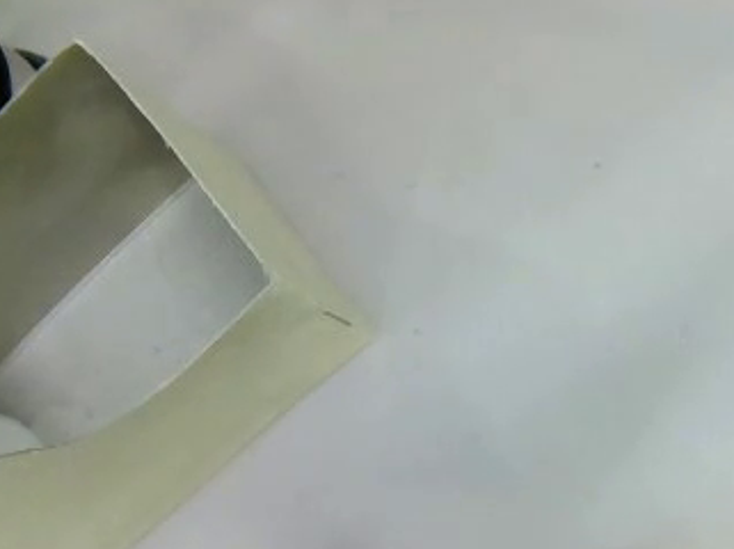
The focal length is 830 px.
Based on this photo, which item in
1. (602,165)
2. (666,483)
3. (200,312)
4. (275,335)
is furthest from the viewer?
(200,312)

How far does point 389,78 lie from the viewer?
0.27 meters

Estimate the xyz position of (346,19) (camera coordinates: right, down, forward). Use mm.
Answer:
(-8, -89, 280)

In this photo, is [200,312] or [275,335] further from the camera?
[200,312]

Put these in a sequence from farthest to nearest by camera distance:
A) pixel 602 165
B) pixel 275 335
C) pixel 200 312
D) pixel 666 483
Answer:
pixel 200 312
pixel 602 165
pixel 666 483
pixel 275 335

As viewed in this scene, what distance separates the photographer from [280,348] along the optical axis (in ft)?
0.69

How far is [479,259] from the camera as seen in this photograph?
251 mm

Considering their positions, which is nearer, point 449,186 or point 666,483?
point 666,483

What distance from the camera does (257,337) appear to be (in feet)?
0.65

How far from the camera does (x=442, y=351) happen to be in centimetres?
24.8

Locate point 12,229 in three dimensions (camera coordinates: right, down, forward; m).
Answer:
(-0.106, -0.016, 0.233)

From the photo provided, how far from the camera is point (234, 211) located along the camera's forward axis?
206 mm

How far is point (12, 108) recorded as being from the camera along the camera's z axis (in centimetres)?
19.5

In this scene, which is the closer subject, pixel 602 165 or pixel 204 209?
pixel 602 165

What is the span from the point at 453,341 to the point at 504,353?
16 mm

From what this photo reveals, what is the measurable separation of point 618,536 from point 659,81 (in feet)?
0.47

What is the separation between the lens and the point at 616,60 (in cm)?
25.3

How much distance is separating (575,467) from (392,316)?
7.2 cm

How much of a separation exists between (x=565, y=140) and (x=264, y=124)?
3.96 inches

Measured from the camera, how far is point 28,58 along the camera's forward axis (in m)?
0.31

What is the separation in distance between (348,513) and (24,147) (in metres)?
0.14

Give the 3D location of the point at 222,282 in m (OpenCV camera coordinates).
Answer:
(-0.048, 0.002, 0.271)

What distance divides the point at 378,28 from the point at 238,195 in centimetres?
8.4
